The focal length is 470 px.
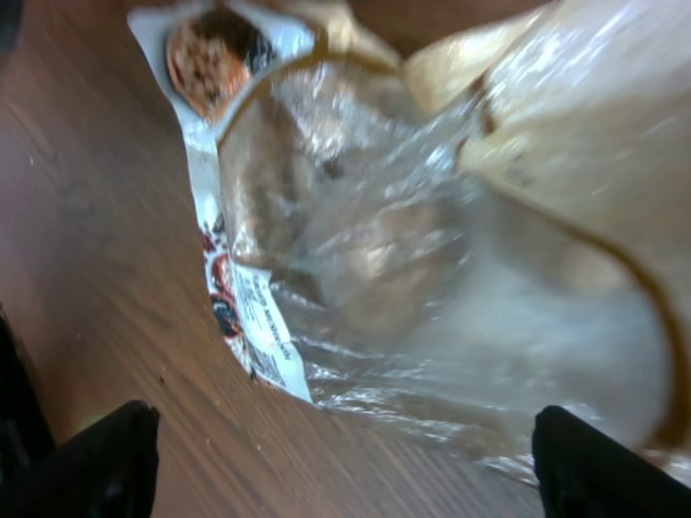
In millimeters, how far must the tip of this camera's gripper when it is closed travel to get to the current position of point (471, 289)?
55

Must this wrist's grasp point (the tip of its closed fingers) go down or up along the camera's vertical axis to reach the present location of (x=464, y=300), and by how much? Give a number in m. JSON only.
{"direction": "up", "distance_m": 0.023}

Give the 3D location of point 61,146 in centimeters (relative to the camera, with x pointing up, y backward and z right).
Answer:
(8.0, -33.1, -20.0)

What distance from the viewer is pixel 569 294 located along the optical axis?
117 millimetres

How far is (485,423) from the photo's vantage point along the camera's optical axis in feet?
0.441

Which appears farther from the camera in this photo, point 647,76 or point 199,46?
point 199,46

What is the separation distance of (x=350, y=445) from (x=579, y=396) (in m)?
0.084

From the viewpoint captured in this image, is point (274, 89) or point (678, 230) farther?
point (274, 89)

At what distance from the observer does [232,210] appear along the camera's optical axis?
135 millimetres

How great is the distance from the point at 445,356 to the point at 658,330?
55mm

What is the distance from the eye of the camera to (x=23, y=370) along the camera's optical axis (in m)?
0.417

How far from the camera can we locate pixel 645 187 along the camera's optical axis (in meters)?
0.105

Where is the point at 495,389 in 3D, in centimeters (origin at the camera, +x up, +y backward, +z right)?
(-3.7, -13.2, 4.3)

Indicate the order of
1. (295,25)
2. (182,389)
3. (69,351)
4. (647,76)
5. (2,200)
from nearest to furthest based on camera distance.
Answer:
(647,76) < (295,25) < (182,389) < (69,351) < (2,200)

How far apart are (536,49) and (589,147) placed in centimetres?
2.6

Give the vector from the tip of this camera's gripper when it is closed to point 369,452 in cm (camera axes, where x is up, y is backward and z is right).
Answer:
(-3.4, -6.9, 0.6)

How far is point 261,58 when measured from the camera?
12.8 centimetres

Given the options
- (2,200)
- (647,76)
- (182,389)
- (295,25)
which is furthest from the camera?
(2,200)

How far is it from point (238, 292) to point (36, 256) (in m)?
0.320

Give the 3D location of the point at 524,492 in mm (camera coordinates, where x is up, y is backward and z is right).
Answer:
(-65, -128, 50)

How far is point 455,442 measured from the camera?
0.141 metres

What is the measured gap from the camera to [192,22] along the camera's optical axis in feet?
0.429

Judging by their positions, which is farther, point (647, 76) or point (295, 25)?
point (295, 25)

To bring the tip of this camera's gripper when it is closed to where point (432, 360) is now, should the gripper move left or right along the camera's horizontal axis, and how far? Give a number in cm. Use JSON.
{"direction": "right", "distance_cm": 2.4}

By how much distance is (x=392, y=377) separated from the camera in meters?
0.144

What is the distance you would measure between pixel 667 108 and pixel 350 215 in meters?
0.079

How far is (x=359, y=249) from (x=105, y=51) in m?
0.238
